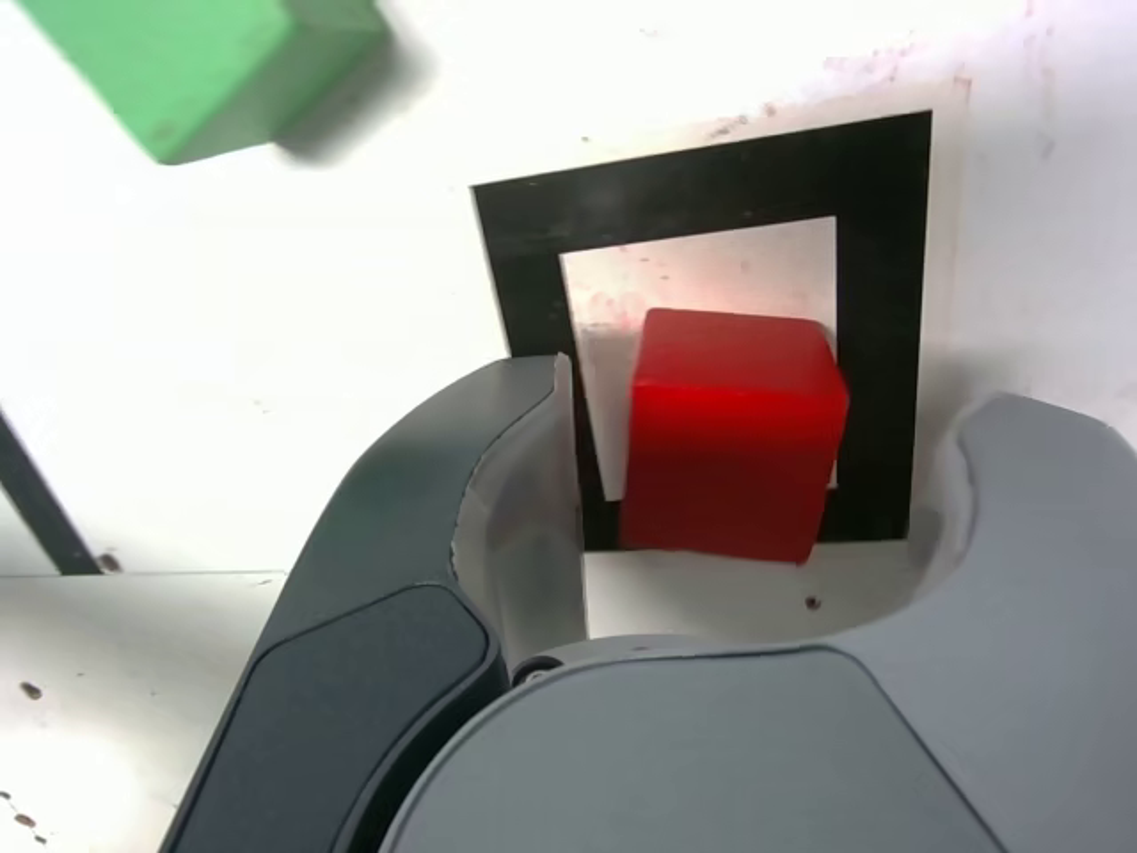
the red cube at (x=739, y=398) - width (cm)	3.9
